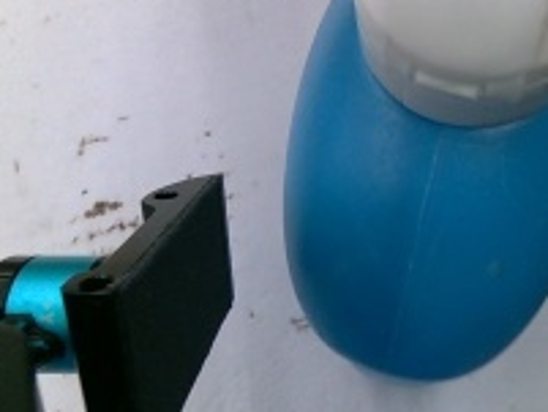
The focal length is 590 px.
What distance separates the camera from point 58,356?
0.083 m

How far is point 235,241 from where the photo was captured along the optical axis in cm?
26.3

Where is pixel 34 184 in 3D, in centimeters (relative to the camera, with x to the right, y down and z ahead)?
(-10.6, -1.0, 29.0)

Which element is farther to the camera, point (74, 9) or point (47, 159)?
point (74, 9)

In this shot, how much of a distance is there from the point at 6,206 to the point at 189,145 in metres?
0.084

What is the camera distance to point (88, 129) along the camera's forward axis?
29.3 cm

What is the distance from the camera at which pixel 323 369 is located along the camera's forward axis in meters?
0.240

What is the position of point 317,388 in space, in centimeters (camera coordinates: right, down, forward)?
(1.8, 7.3, 23.8)

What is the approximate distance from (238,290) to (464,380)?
0.329ft

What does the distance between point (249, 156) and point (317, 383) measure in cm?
10.3

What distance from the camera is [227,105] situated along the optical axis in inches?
11.17

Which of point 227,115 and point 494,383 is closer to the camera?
point 494,383

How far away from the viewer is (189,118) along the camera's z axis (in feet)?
0.936

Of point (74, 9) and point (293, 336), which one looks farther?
point (74, 9)

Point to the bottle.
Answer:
(440,200)

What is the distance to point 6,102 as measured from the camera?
30.6 cm

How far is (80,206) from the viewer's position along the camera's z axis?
0.282m

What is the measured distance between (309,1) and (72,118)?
0.125m
